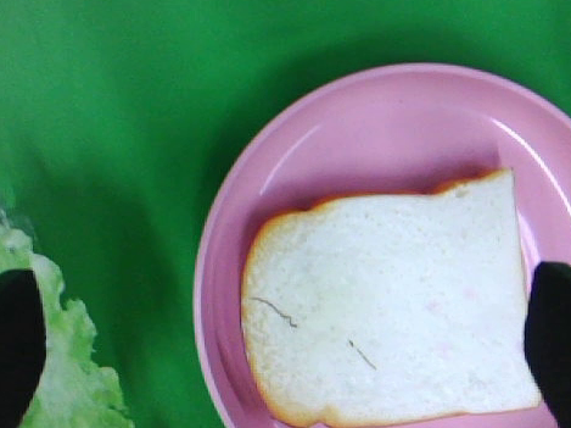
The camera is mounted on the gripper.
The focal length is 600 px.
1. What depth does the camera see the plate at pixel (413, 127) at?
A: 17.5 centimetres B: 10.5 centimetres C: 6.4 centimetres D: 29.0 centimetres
D: 29.0 centimetres
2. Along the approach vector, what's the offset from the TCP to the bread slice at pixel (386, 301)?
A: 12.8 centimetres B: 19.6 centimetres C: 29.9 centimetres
A: 12.8 centimetres
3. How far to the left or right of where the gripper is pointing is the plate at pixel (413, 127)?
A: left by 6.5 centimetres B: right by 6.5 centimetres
B: right by 6.5 centimetres
